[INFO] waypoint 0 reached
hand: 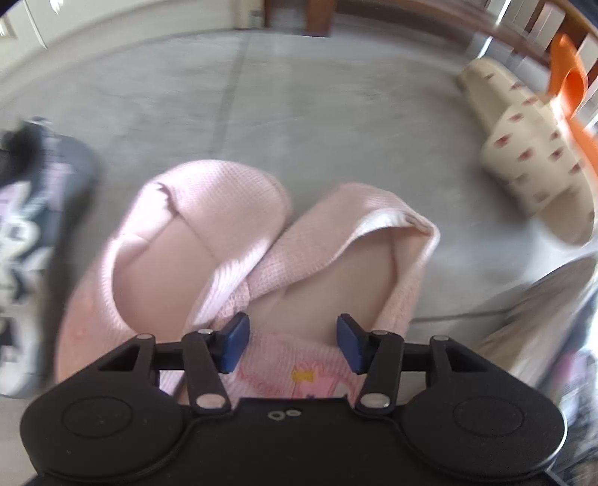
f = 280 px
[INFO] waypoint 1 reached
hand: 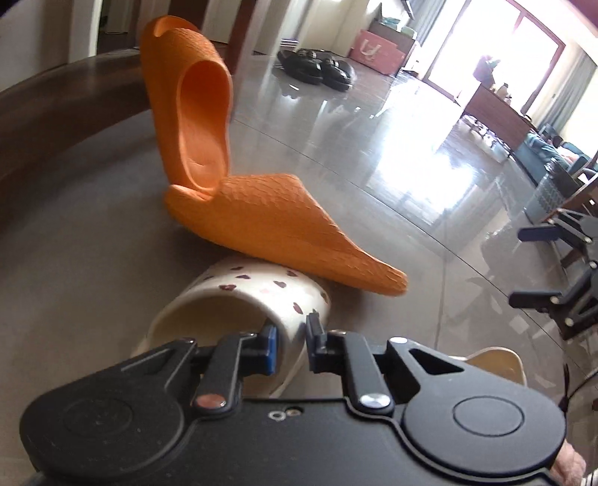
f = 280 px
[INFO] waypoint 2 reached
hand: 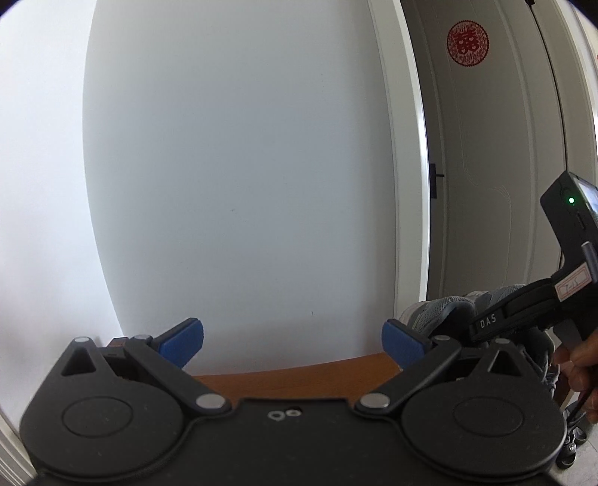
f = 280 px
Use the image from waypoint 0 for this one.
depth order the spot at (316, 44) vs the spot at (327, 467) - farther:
spot at (316, 44)
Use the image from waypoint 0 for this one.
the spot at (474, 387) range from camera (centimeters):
5.4
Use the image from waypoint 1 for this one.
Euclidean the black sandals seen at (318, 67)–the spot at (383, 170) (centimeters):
49.8
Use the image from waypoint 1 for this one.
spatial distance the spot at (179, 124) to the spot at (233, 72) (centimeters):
18.7
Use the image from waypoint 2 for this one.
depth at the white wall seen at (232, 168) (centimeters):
47.3
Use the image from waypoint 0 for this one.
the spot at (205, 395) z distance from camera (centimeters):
5.8
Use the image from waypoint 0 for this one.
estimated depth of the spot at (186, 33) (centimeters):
30.4
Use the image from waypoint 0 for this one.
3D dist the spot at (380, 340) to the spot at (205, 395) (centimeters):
6.0
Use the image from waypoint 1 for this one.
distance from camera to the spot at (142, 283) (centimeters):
25.0
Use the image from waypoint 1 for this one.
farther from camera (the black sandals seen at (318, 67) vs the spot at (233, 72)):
black sandals seen at (318, 67)
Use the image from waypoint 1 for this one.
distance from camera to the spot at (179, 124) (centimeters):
23.5
